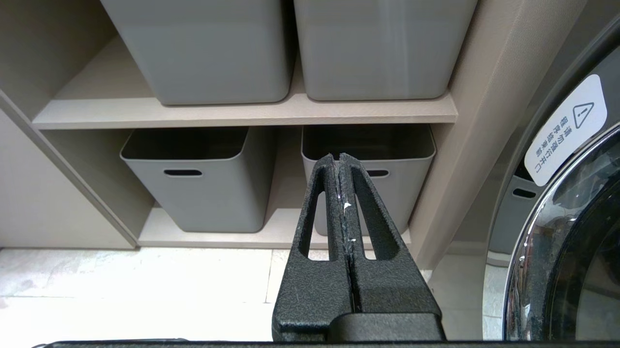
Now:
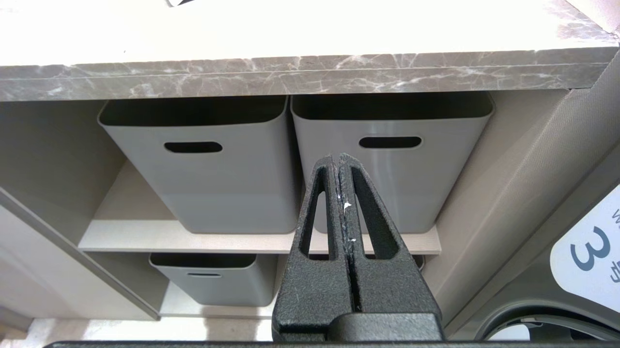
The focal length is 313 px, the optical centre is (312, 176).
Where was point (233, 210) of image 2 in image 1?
[211, 61]
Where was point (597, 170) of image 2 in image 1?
out of view
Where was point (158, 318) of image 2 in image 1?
[137, 247]
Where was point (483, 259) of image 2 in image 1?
[514, 93]
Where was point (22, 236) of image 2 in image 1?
out of view
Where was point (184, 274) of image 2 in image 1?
[159, 173]
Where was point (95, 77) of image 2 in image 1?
out of view
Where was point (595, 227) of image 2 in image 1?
out of view
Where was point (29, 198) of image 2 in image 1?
out of view
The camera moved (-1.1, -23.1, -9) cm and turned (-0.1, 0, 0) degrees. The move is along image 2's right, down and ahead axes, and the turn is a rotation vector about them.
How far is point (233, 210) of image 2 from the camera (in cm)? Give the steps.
Match in image 1: (211, 61)
Lens distortion: small
Corrected for the turn = (211, 61) rotated by (0.1, 0, 0) degrees = (211, 60)
Disparity in y = 60 - 210 = -150 px
Pixels from centre = 60 - 176 = -116 px
Depth = (focal length · move down - pixels from centre · move ahead) / disparity = (313 · (-23.1) - (-116) · (-9)) / (-150) = (-7230.3 - 1044) / (-150) = -8274.3 / (-150) = 55.2 cm
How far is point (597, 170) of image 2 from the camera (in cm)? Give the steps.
Match in image 1: out of view, so can't triangulate
Estimated depth ≈ 30.1 cm
